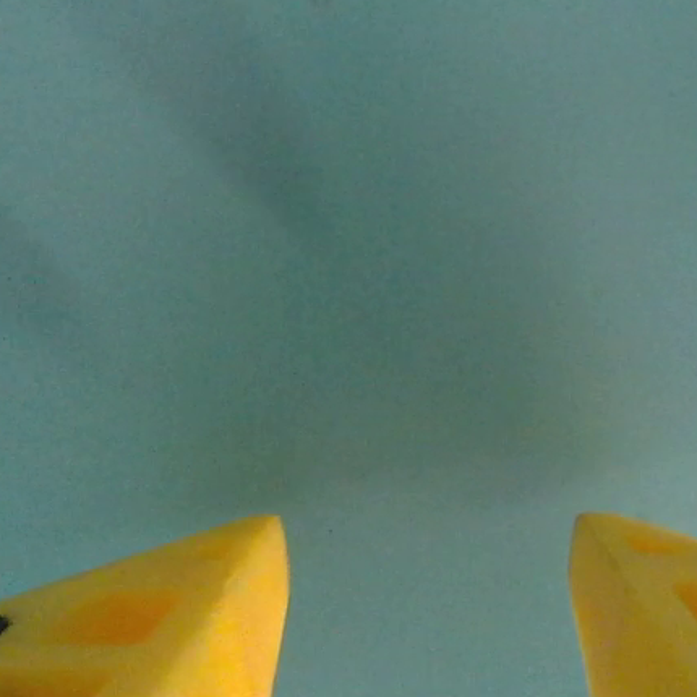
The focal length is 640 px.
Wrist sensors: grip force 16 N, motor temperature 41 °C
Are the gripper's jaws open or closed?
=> They are open
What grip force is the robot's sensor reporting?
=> The grip force is reported as 16 N.
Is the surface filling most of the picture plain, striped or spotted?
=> Plain
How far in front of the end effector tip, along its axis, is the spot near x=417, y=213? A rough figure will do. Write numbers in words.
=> Twenty-six millimetres.
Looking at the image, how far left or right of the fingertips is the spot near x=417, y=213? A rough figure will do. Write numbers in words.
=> Left: two millimetres.
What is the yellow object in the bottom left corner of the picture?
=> A gripper finger
